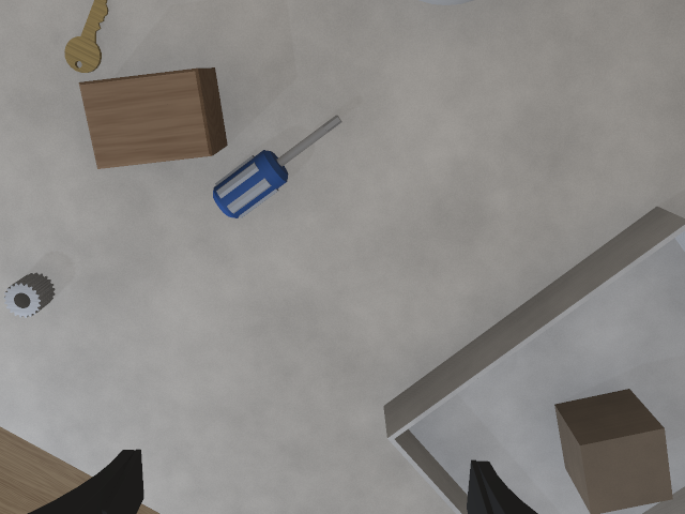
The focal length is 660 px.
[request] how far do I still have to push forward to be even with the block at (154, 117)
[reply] Roughly 19cm.
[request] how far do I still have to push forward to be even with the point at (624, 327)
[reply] Roughly 24cm.
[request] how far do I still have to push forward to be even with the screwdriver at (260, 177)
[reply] Roughly 22cm.
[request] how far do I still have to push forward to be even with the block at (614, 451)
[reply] Roughly 19cm.
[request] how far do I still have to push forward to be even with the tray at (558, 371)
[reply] Roughly 24cm.
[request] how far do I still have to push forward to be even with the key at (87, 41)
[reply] Roughly 23cm.
